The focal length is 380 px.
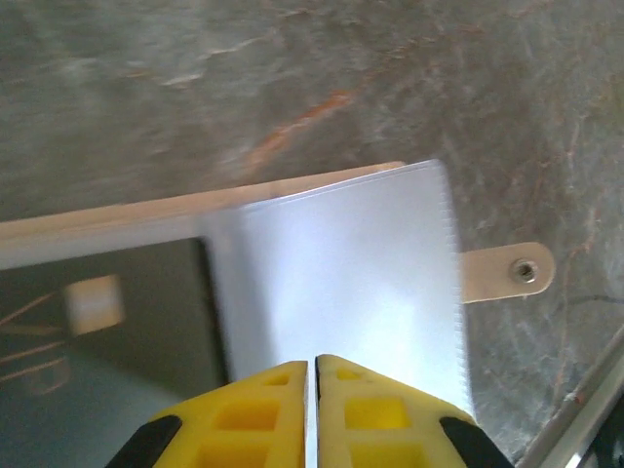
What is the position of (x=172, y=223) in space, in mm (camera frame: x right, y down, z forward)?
(-35, -3, 98)

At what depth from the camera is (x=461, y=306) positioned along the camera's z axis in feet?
0.563

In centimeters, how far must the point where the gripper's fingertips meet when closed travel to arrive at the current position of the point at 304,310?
2.6

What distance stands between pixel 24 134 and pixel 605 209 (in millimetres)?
358

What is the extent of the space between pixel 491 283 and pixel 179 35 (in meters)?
0.145

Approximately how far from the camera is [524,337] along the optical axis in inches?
8.14

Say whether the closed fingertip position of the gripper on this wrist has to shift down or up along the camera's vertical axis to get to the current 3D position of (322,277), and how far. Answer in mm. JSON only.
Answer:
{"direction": "up", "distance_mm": 21}

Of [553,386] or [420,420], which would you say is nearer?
[420,420]

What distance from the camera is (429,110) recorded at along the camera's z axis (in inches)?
6.68

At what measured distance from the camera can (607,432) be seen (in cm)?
26.5

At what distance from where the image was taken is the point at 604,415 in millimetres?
264

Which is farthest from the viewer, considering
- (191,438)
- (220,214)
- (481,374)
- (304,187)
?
(481,374)

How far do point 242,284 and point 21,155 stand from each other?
5.9cm

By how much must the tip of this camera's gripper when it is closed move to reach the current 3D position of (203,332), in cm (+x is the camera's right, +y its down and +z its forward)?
(-2.7, -1.0, 0.3)

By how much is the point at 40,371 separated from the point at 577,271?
294 millimetres

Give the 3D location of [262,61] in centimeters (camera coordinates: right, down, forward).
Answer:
(-1.4, -5.5, 12.1)

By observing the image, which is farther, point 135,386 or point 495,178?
point 495,178

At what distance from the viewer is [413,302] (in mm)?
149

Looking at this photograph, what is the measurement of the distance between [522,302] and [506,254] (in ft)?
0.217

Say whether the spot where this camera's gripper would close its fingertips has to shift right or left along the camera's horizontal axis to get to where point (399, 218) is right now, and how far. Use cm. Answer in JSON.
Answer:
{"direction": "right", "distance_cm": 3.4}

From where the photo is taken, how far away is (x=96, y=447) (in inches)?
3.20

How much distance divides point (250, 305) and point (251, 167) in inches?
1.63

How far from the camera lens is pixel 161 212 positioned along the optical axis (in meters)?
0.100

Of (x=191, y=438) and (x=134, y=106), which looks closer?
(x=191, y=438)

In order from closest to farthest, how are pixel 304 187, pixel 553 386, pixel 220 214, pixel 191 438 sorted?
pixel 191 438, pixel 220 214, pixel 304 187, pixel 553 386

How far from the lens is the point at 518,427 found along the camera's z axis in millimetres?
197

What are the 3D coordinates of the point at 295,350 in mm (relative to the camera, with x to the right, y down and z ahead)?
(-3, 35, 115)
